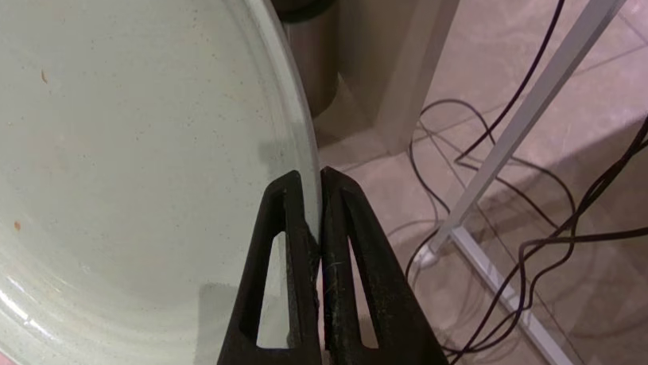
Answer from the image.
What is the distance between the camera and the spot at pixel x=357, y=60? I'd say 110.9 centimetres.
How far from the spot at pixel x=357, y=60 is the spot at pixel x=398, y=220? Around 34.7 centimetres, point to point.
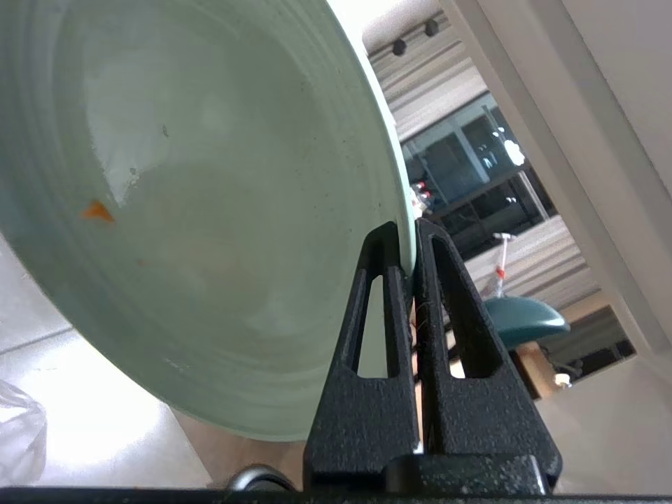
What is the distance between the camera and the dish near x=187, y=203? I'd say 16.9 centimetres.
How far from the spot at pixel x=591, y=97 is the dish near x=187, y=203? Around 36.5 centimetres, point to point.
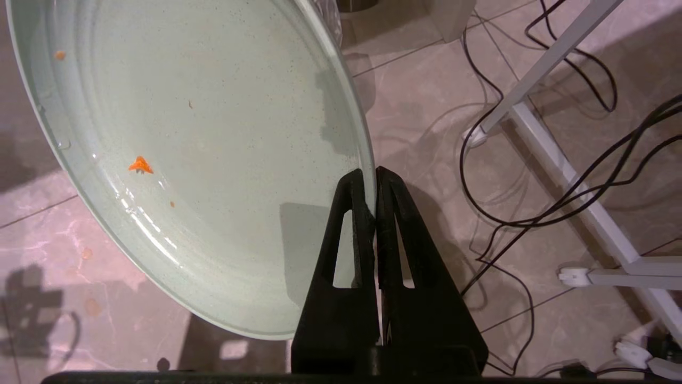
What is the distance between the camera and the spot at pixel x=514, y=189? I'd say 70.9 centimetres.
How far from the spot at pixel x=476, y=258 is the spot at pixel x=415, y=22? Around 55.5 centimetres, point to point.
